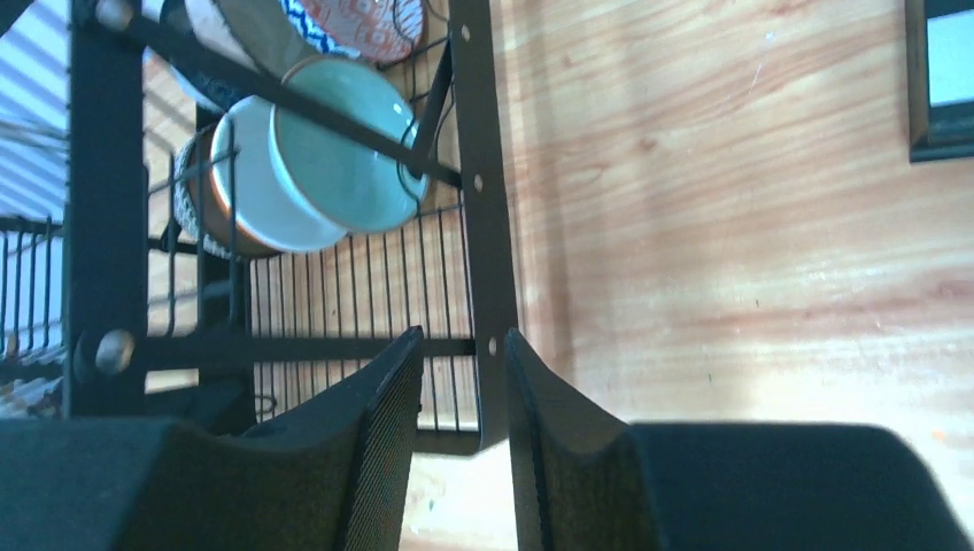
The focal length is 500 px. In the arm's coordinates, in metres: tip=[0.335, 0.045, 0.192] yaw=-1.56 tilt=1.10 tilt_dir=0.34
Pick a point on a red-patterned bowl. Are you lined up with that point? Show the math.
Red-patterned bowl: pixel (373, 25)
Going straight down, the gripper lands at: (628, 340)
Error right in the picture ≈ -0.163 m
Error up in the picture ≈ 0.230 m
Picture right, in the arm's axes = (cos(yaw), sin(yaw)) = (cos(-1.56), sin(-1.56)) = (0.011, -1.000)
Picture up, in the arm's axes = (-sin(yaw), cos(yaw)) = (1.000, 0.011)
Move = error right * picture right + error up * picture up = -0.163 * (0.011, -1.000) + 0.230 * (1.000, 0.011) = (0.228, 0.166) m
Target = tip + move = (0.335, 0.045) + (0.228, 0.166) = (0.563, 0.211) m
Distance to move = sqrt(0.228^2 + 0.166^2) = 0.282 m
Lined up (within 0.02 m)? 0.282 >= 0.02, so no
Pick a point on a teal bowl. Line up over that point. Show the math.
Teal bowl: pixel (346, 183)
Going straight down, the gripper lands at: (628, 340)
Error right in the picture ≈ -0.157 m
Error up in the picture ≈ 0.102 m
Picture right, in the arm's axes = (cos(yaw), sin(yaw)) = (cos(-1.56), sin(-1.56)) = (0.011, -1.000)
Picture up, in the arm's axes = (-sin(yaw), cos(yaw)) = (1.000, 0.011)
Move = error right * picture right + error up * picture up = -0.157 * (0.011, -1.000) + 0.102 * (1.000, 0.011) = (0.100, 0.158) m
Target = tip + move = (0.335, 0.045) + (0.100, 0.158) = (0.435, 0.203) m
Distance to move = sqrt(0.100^2 + 0.158^2) = 0.187 m
Lined up before moving (within 0.02 m)? 0.187 >= 0.02, so no
